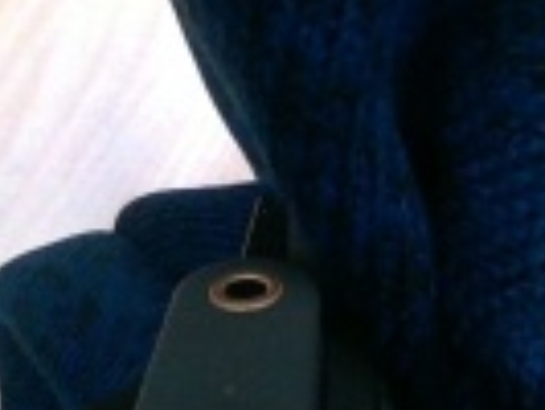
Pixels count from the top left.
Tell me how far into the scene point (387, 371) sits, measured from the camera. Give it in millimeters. It's 78 mm away.
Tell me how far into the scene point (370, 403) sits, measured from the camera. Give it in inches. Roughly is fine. Somewhere near 3 in.
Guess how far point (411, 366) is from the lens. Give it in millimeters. Roughly 78 mm from the viewpoint.
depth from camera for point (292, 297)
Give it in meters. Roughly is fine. Roughly 0.08 m.
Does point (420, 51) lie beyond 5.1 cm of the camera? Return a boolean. True
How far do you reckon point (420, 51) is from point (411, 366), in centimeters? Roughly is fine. ~3 cm
